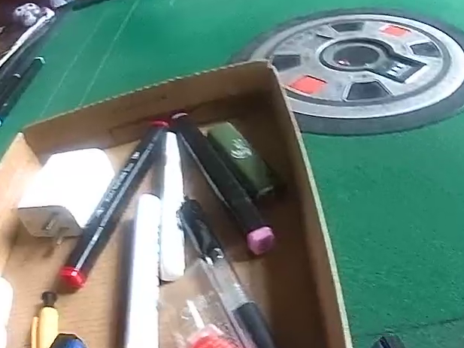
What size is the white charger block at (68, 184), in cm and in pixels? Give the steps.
Actual size: about 6.8 cm
Endpoints: (38, 237), (90, 148)
Size in pixels = sqrt((90 - 38)^2 + (237 - 148)^2) = 103 px
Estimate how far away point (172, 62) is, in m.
0.444
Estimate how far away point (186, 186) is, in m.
0.286
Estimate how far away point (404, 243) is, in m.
0.226
